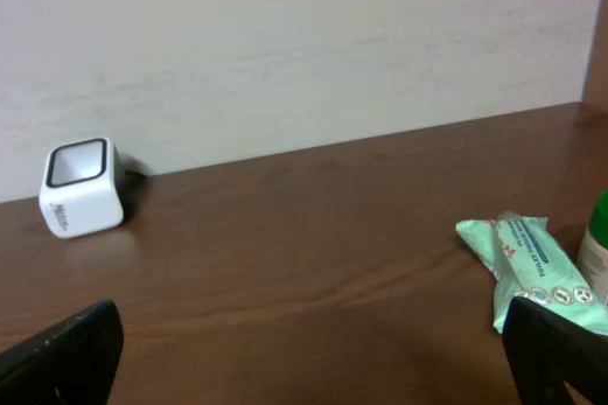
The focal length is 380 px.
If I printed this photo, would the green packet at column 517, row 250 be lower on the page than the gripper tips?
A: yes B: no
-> B
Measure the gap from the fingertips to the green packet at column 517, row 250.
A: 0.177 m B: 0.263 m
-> B
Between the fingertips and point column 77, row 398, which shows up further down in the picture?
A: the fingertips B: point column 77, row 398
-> B
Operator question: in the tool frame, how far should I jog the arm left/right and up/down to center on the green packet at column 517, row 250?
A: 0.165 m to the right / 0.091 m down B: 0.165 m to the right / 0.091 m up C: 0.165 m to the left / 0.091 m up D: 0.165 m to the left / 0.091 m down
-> A
